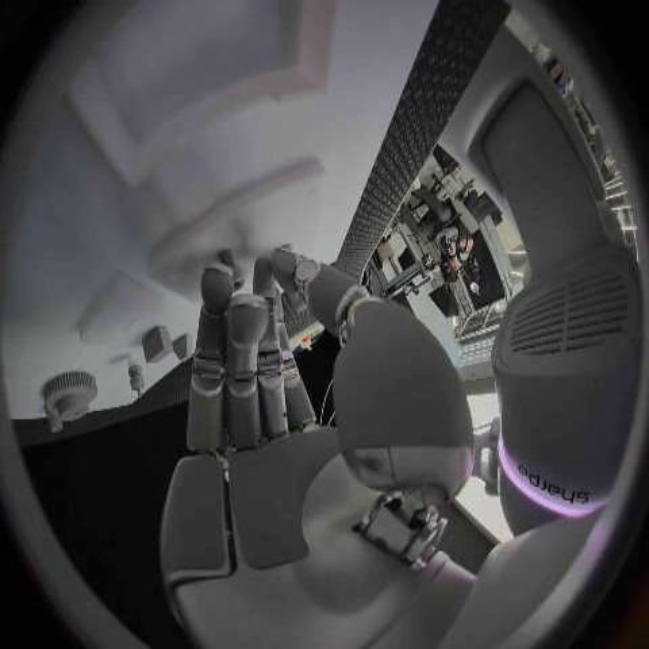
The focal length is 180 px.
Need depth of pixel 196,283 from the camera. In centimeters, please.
10.7 cm.
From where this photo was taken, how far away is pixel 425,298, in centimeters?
265.6 cm.
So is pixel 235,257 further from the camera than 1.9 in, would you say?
Yes.
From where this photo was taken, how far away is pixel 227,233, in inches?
3.6 in.
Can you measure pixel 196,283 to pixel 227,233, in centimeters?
4.1 cm.
